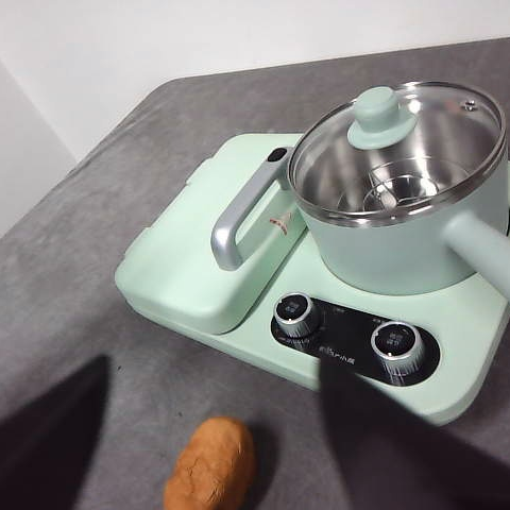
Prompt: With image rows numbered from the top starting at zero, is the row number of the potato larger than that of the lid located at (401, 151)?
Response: yes

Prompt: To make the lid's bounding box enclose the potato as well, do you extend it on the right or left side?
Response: left

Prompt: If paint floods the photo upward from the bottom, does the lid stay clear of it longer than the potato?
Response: yes

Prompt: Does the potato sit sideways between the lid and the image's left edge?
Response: yes

